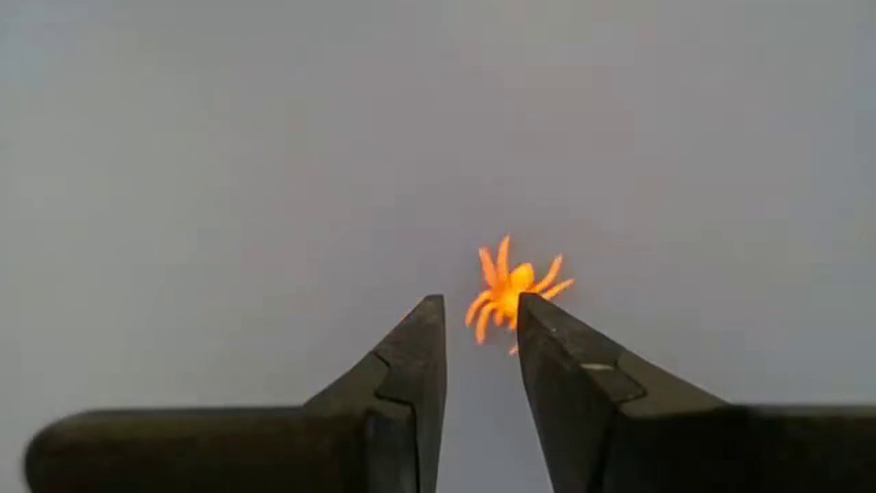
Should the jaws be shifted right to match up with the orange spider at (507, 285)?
yes
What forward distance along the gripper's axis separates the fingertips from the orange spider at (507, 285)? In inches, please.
1.0 in
